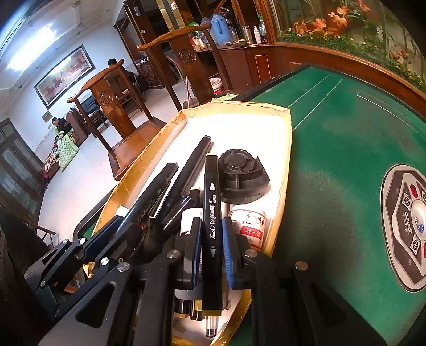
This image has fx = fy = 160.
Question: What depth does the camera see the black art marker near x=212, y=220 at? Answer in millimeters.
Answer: Roughly 123 millimeters from the viewpoint.

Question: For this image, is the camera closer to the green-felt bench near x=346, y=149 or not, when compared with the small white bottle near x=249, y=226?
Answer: no

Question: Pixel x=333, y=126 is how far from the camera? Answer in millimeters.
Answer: Pixel x=333, y=126 sits about 211 millimeters away.

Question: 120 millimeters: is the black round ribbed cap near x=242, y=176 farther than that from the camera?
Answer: yes

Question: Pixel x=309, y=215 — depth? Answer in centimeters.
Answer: Looks like 14.7 centimeters.

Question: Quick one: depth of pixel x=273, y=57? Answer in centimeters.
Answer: That's 100.0 centimeters.

